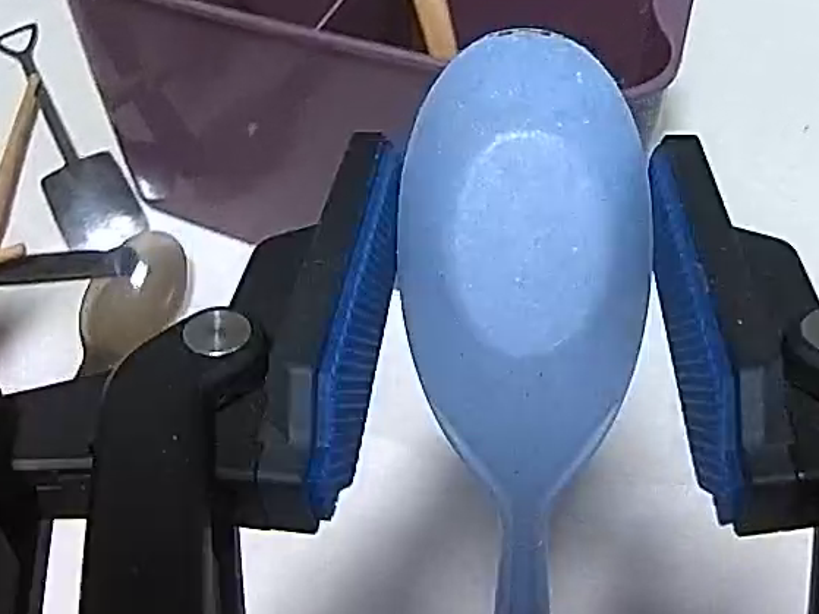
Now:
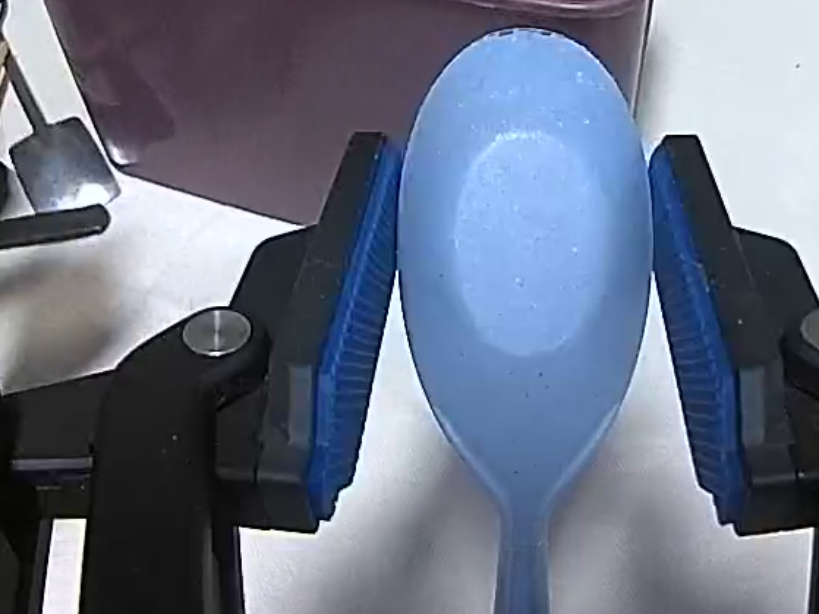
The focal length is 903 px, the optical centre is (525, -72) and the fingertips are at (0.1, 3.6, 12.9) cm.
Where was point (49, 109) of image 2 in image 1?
[80, 142]
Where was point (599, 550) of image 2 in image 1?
[600, 558]
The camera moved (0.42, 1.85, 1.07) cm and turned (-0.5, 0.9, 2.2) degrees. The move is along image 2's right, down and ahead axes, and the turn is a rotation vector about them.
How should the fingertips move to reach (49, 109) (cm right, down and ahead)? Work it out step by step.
Match in image 1: (80, 142)
Lens distortion: too large to triangulate
Estimated depth ≈ 30.7 cm
Right of the camera ≈ -18.3 cm
Down from the camera ≈ 6.9 cm
From the fingertips = (right, down, depth) - fingertips = (-18.3, 6.9, 30.7) - (0.1, 3.6, 12.9) = (-18.4, 3.3, 17.8) cm
If I closed now, would that point be between the fingertips? no
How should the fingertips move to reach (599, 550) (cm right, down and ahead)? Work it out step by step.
Match in image 1: (600, 558)
Lens distortion: too large to triangulate
Estimated depth ≈ 17.8 cm
Right of the camera ≈ 1.8 cm
Down from the camera ≈ 14.9 cm
From the fingertips = (right, down, depth) - fingertips = (1.8, 14.9, 17.8) - (0.1, 3.6, 12.9) = (1.7, 11.3, 4.9) cm
If I closed now, would that point be between the fingertips? no
